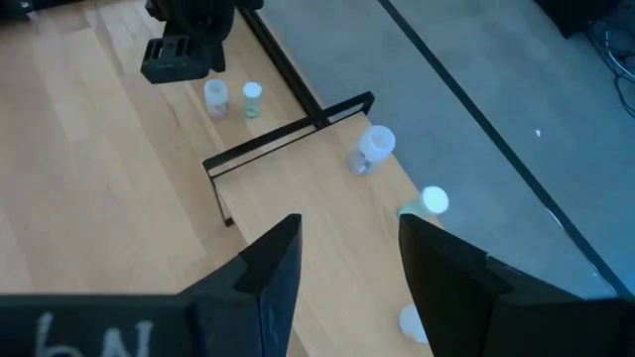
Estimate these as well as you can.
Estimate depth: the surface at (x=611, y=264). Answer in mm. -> approx. 1580mm
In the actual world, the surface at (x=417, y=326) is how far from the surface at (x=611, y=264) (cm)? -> approx. 190.6cm
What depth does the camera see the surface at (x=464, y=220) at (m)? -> approx. 1.500m
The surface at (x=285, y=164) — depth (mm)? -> approx. 351mm
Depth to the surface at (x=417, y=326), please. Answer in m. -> approx. 0.292m
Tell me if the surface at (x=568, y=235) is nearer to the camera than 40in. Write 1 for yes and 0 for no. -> 0
